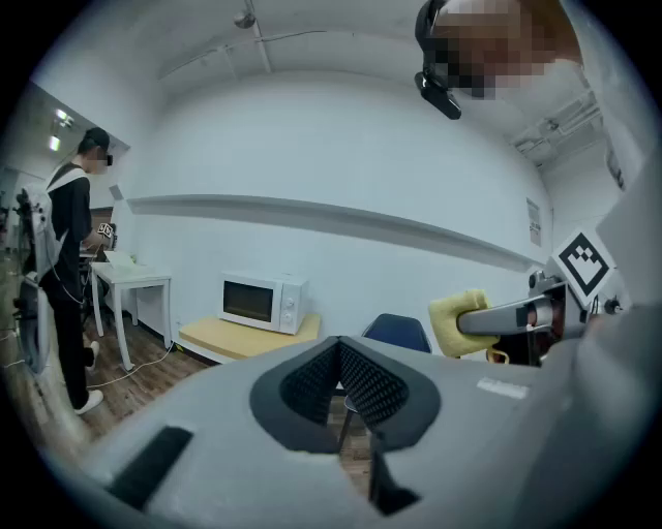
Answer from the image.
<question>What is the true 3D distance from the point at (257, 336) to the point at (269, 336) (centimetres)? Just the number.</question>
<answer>5.7</answer>
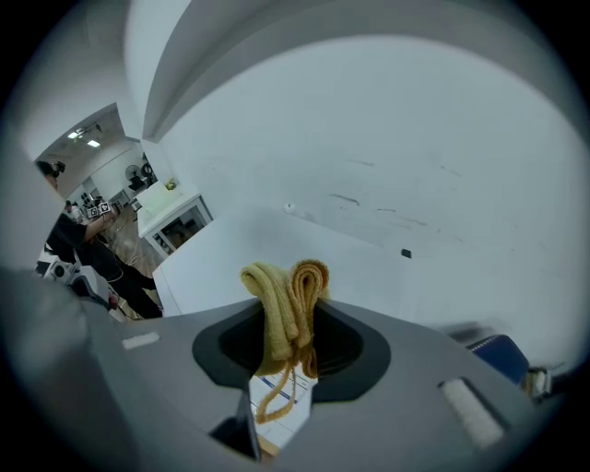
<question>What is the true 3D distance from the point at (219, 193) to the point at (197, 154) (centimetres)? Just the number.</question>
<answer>27.5</answer>
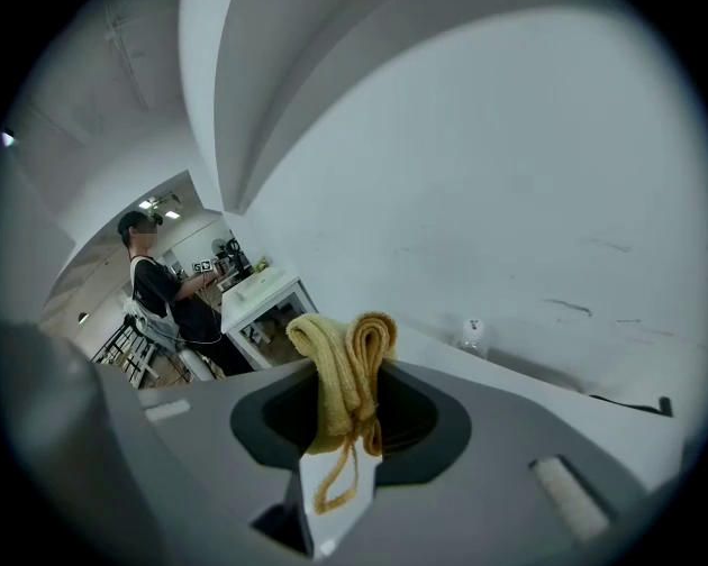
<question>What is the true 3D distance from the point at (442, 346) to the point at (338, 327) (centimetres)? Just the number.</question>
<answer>14.9</answer>
